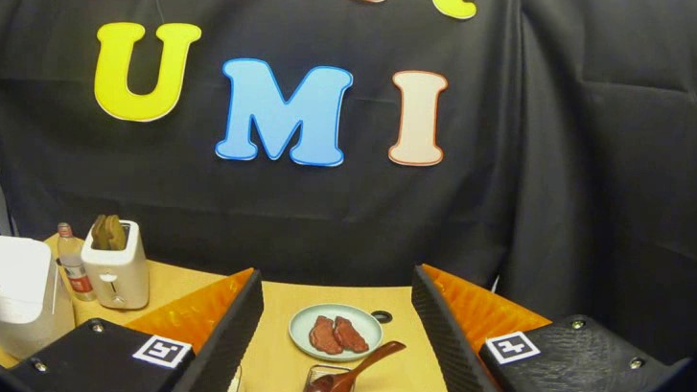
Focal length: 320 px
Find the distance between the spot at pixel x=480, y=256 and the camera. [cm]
95.1
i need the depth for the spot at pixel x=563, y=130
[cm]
75.3
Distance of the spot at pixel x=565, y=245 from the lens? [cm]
72.1
